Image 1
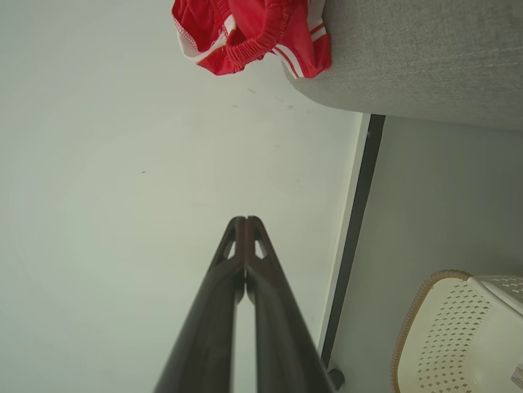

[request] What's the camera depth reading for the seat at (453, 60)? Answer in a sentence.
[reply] Along the camera's viewing axis, the seat at (453, 60) is 0.165 m out.
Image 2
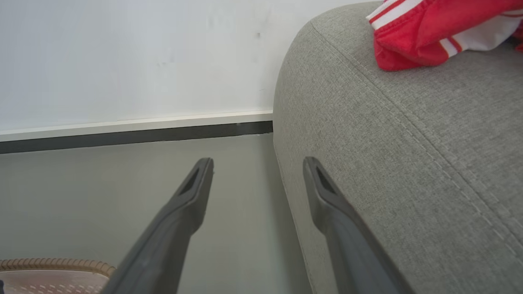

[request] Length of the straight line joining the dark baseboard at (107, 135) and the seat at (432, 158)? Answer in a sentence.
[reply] The dark baseboard at (107, 135) and the seat at (432, 158) are 0.645 m apart.
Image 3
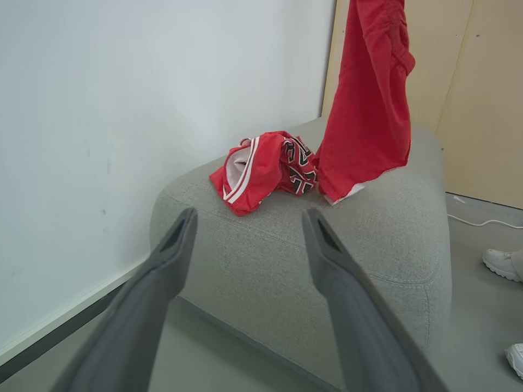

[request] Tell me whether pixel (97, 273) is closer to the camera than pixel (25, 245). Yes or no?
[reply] no
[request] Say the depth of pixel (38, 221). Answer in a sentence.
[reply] The z-distance from the camera to pixel (38, 221) is 0.470 m.
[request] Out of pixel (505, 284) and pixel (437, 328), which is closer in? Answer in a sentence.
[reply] Comparing pixel (505, 284) with pixel (437, 328), the nearer to the camera is pixel (437, 328).
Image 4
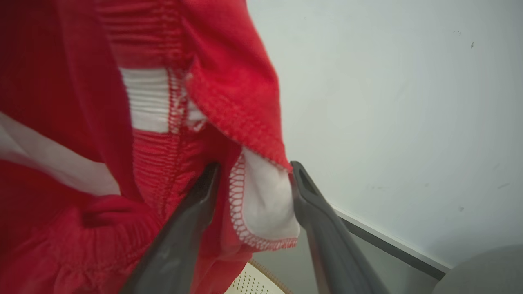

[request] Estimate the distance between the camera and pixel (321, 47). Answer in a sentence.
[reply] Measured from the camera, pixel (321, 47) is 0.545 m away.
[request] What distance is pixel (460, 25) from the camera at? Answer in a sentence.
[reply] The distance between the camera and pixel (460, 25) comes out to 0.358 m.
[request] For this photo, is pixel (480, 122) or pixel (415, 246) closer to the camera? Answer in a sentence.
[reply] Of the two, pixel (480, 122) and pixel (415, 246), the one nearest the camera is pixel (480, 122).
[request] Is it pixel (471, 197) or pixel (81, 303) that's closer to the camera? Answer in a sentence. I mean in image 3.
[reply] Checking pixel (471, 197) against pixel (81, 303), the one with less depth is pixel (81, 303).
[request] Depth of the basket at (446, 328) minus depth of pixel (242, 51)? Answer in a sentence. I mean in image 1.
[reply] Relative to the camera, the basket at (446, 328) is deeper than pixel (242, 51) by 0.199 m.
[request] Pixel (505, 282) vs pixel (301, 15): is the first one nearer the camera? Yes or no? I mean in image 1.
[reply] no
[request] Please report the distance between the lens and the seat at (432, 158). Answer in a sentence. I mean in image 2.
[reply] The depth of the seat at (432, 158) is 0.116 m.
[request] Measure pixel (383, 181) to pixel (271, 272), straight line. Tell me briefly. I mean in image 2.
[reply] Straight-line distance, pixel (383, 181) to pixel (271, 272): 0.308 m.
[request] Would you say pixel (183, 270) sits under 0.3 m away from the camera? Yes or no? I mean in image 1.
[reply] no
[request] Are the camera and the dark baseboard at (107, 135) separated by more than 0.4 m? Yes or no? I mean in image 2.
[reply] yes
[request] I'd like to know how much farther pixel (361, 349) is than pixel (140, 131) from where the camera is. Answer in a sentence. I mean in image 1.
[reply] The extra depth of pixel (361, 349) over pixel (140, 131) is 0.197 m.
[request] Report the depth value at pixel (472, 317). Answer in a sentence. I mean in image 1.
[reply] The distance between the lens and pixel (472, 317) is 0.429 m.
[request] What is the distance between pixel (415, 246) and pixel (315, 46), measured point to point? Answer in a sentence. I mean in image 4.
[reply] Measured point to point, pixel (415, 246) and pixel (315, 46) are 0.653 m apart.
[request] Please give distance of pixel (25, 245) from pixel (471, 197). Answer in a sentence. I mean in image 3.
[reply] distance from pixel (25, 245) to pixel (471, 197) is roughly 1.852 m
